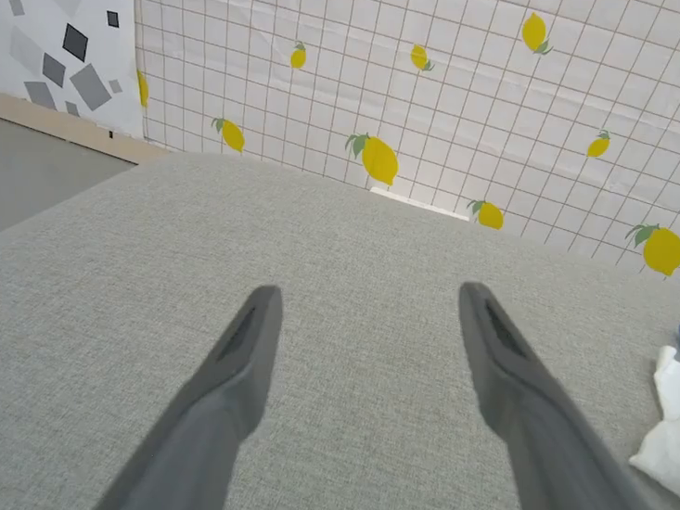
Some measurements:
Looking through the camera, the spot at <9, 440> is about 7 in away.
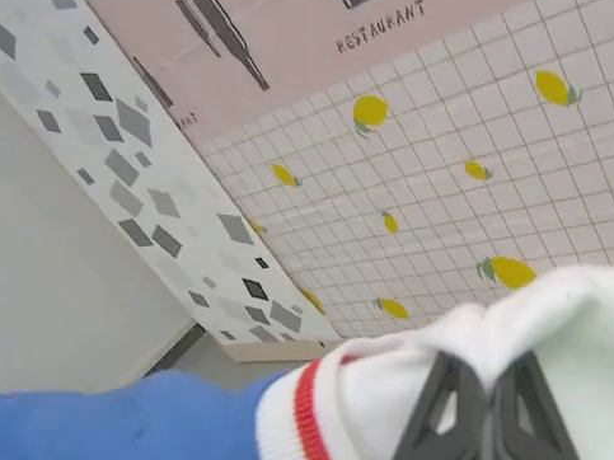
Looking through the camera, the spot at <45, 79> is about 61 in away.
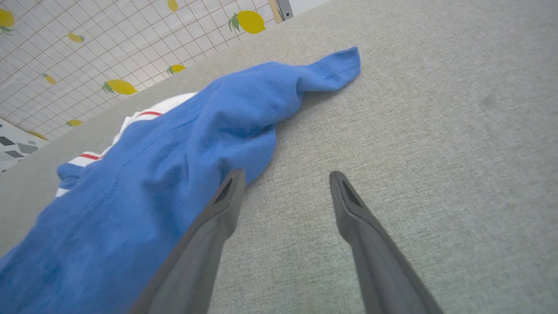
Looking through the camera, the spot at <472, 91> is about 6 in away.
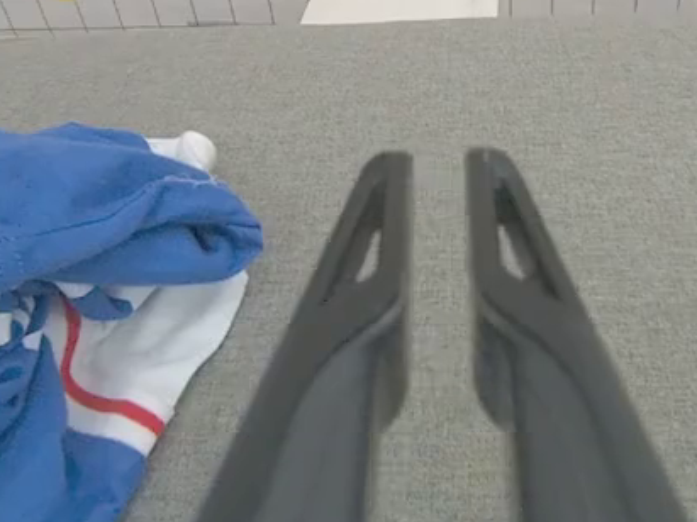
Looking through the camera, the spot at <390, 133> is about 14 in away.
